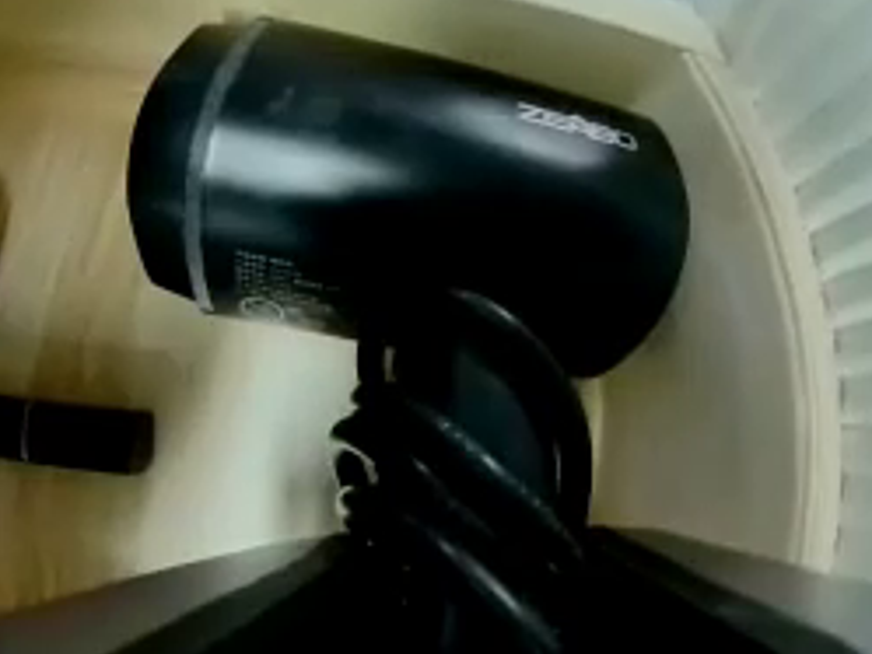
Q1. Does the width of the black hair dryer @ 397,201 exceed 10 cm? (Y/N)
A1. N

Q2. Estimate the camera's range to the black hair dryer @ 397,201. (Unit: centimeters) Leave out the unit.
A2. 10.7

